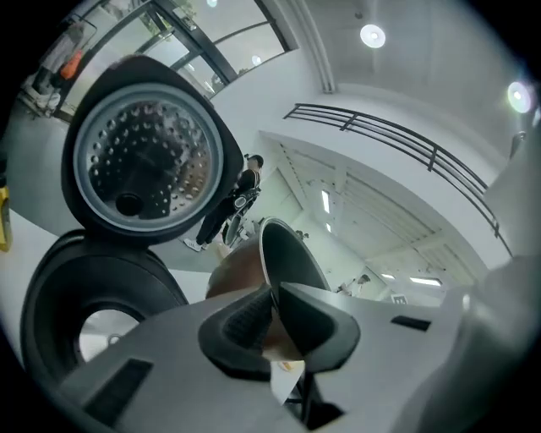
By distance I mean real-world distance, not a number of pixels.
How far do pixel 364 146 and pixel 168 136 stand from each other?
7.125ft

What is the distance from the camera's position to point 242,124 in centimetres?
235.6

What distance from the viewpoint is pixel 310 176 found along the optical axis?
339.6 cm

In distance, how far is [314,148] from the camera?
188.1 centimetres

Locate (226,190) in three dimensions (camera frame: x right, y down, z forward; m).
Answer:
(-0.089, -0.054, 0.234)

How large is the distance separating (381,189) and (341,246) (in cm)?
408.4

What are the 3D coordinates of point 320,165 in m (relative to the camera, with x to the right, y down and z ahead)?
(1.035, -1.158, 2.560)

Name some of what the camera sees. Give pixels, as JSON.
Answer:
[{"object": "pot", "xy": [287, 254]}]

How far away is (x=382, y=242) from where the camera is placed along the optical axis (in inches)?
111.11

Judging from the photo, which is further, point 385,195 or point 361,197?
point 361,197

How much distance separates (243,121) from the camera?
7.624ft

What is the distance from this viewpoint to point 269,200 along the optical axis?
4349 millimetres

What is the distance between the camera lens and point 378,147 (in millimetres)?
1370

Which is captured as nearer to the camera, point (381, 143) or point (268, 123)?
point (381, 143)

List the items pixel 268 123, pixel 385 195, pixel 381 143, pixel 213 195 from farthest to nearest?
pixel 268 123 > pixel 385 195 > pixel 381 143 > pixel 213 195

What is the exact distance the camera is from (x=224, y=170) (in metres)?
0.206

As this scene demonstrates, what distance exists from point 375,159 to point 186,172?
1.997 meters

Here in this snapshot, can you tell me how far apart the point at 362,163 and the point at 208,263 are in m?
2.512
